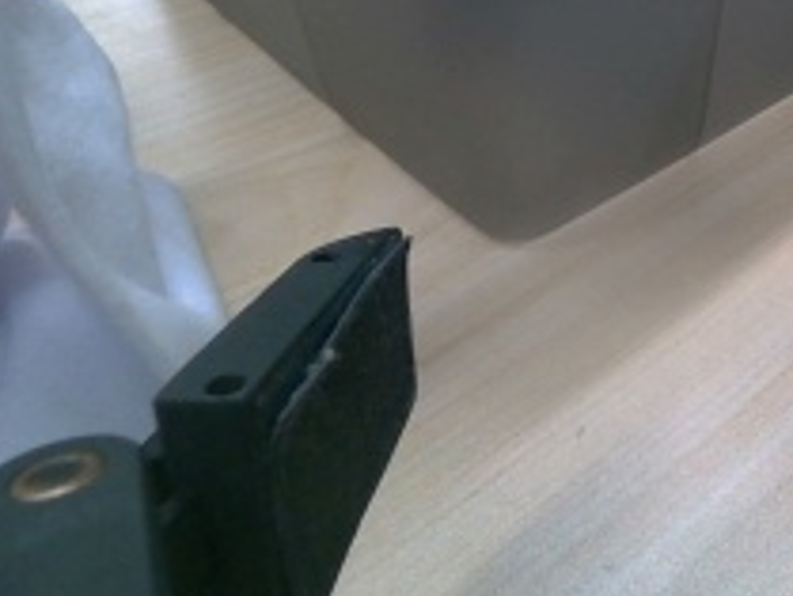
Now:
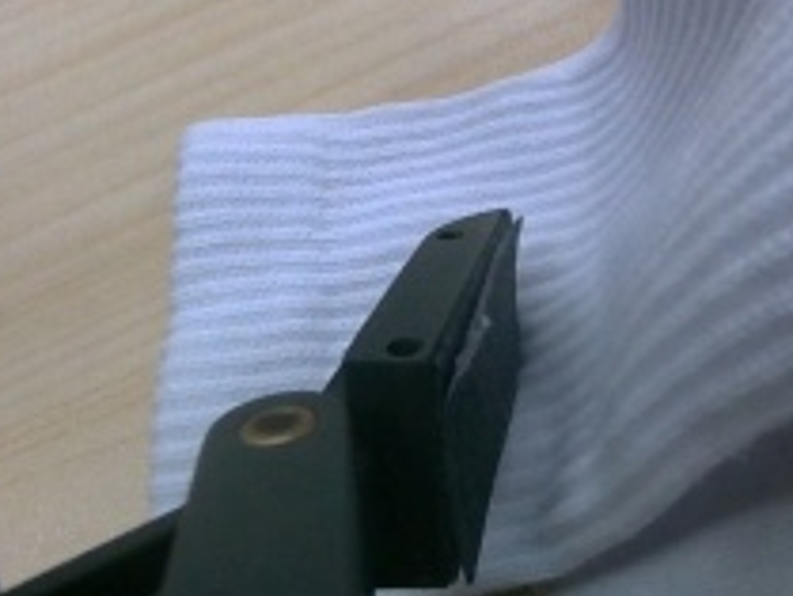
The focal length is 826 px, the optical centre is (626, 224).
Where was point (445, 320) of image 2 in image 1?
on the gripper
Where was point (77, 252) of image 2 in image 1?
out of view
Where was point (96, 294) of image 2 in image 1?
out of view
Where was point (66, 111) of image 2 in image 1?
out of view
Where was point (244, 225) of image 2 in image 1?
out of view
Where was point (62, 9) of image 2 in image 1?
out of view
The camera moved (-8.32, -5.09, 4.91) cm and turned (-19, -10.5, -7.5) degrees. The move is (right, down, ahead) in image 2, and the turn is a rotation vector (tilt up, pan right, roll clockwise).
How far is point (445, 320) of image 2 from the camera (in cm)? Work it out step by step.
In image 1: it moves with the camera, so can't triangulate
Depth: about 7.2 cm
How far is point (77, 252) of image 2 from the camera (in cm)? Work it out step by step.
In image 1: out of view, so can't triangulate
Depth: about 12.5 cm
